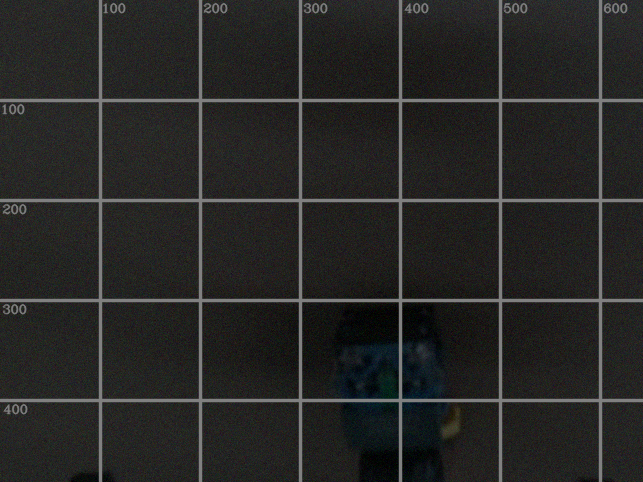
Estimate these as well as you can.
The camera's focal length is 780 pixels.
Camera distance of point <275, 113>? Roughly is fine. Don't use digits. Two hundred fifty-two millimetres.
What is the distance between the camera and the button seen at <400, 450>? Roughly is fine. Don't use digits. Two hundred sixty-three millimetres.
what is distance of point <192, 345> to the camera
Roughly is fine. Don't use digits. Two hundred eighty-five millimetres.
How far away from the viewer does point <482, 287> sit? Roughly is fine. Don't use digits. Two hundred sixty-two millimetres.
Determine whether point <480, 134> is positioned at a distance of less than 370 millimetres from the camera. Yep.
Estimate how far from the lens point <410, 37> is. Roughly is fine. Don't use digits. Two hundred thirty-eight millimetres.
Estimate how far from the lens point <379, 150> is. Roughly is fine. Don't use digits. Two hundred fifty-one millimetres.
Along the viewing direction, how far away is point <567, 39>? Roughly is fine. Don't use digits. Two hundred thirty-one millimetres.
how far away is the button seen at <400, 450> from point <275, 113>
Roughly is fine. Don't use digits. One hundred nineteen millimetres.
